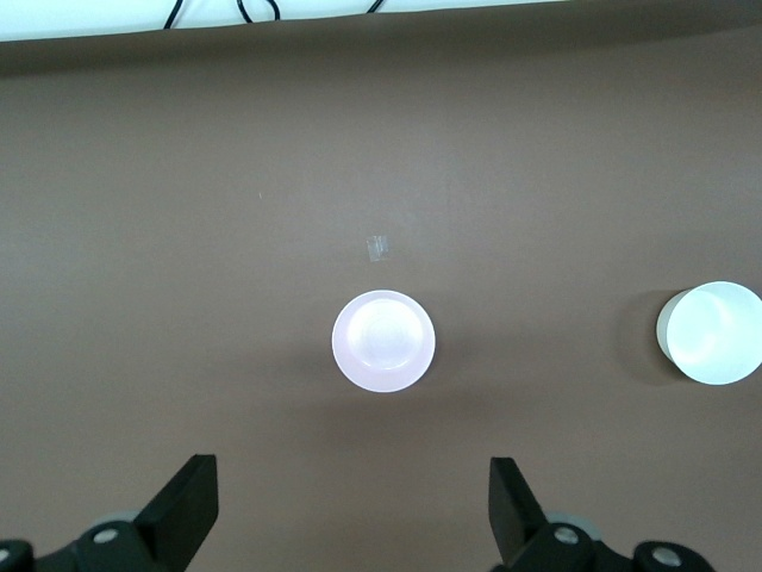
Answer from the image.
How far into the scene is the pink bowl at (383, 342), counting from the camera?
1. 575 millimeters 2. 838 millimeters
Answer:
1.
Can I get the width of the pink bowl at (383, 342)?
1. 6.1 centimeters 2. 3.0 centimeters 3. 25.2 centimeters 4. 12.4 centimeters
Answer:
4.
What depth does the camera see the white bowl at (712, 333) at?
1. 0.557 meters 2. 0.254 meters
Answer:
1.
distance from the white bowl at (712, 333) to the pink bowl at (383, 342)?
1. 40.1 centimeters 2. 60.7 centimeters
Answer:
1.
